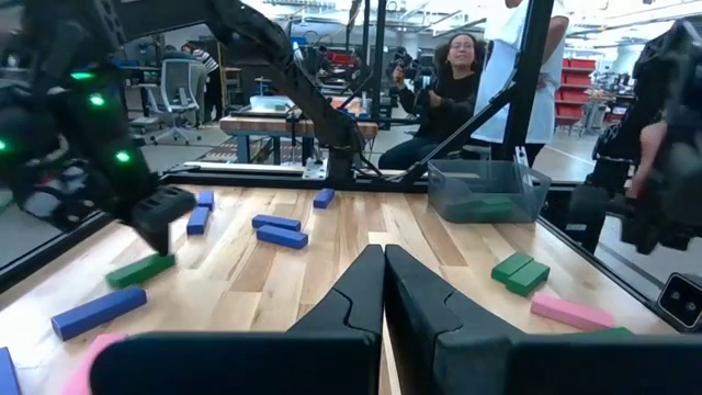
(1) Looking down the gripper's axis, how far ahead of the tips is the purple block at 101,311? Answer in centimeters.
Solution: 18.8 cm.
(2) would 9.1 cm of forward travel leave the gripper short of the pink block at 584,317
Solution: Yes.
(3) fingertips to the small green wooden block at 516,262, forward component along the gripper's pointing direction only? Answer in centimeters.
Solution: 32.3 cm.
(4) left/right + up/down from the gripper axis to the purple block at 101,311
Answer in centimeters.
Solution: Left: 25.6 cm; down: 16.3 cm.
(5) You're looking through the wrist camera. How would you move to aim straight at the small green wooden block at 516,262? Answer in centimeters.
Solution: Right: 20.7 cm; down: 18.5 cm.
